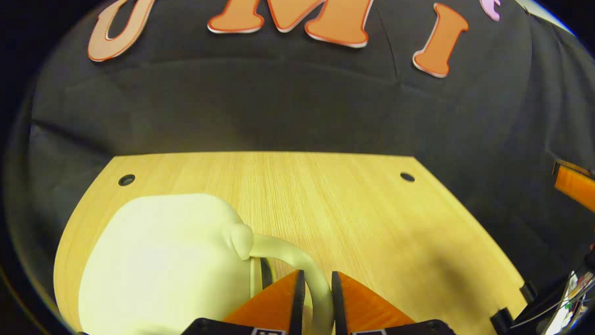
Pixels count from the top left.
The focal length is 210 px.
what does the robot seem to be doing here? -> it seems to be grasping or moving a pale object by its curved handle.
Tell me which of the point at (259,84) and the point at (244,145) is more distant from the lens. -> the point at (244,145)
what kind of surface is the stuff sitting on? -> a light wooden tabletop
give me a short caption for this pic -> gripper at a cream object's curved handle
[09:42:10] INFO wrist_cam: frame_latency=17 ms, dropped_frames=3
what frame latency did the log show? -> 17 ms
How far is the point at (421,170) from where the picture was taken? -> 71.6 cm
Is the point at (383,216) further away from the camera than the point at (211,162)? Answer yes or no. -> no
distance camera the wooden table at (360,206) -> 53.1 cm
